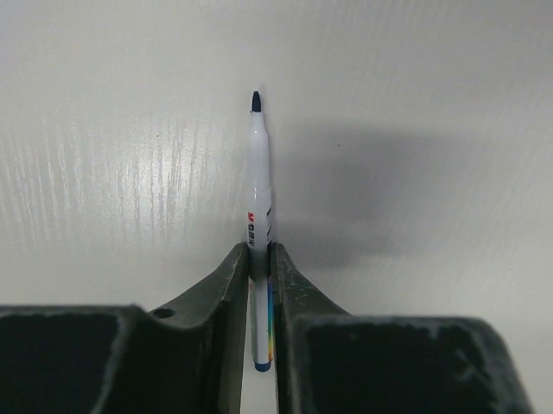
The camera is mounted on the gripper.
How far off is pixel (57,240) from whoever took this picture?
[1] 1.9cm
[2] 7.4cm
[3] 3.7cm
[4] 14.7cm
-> [4]
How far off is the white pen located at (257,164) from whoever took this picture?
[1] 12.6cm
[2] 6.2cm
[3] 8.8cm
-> [1]
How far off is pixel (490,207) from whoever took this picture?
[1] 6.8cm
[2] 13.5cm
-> [2]
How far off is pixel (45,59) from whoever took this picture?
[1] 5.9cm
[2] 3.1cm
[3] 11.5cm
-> [3]
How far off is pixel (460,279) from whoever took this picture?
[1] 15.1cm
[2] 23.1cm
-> [1]
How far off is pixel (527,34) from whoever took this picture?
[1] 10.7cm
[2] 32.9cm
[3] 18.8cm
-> [1]
